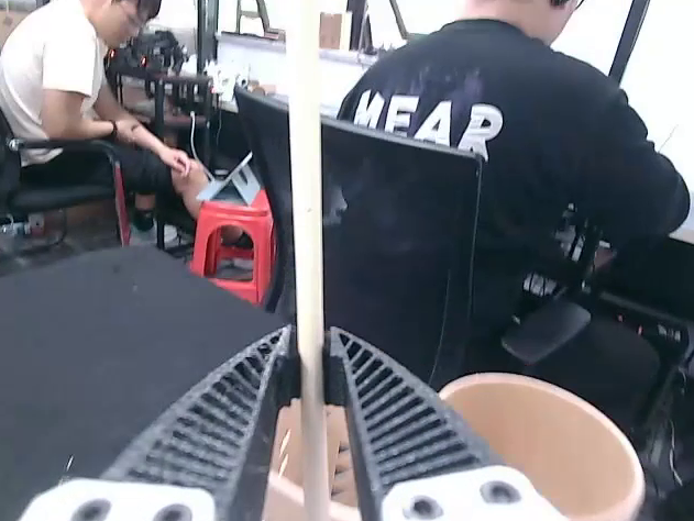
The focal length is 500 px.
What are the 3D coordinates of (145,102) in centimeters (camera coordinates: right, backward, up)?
(-87.1, -215.2, 68.3)

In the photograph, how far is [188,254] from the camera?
2.190 meters

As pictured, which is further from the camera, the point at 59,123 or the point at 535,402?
the point at 59,123

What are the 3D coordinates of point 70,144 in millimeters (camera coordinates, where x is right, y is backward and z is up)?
(-934, -1683, 393)

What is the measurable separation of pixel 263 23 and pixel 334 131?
240.1 cm

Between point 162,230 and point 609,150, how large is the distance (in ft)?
6.069

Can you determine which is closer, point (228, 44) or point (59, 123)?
point (59, 123)

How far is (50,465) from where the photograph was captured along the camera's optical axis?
0.361 metres

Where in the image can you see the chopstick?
[306, 163]

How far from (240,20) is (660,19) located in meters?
2.089

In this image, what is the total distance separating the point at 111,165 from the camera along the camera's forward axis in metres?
1.850

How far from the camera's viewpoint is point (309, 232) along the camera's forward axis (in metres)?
0.120

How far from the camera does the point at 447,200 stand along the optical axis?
0.577m

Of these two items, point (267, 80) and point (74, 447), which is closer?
point (74, 447)

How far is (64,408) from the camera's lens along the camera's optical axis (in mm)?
415

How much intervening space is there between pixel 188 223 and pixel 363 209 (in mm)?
1600

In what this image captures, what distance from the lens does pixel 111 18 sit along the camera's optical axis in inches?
65.16

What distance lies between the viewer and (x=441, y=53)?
29.98 inches
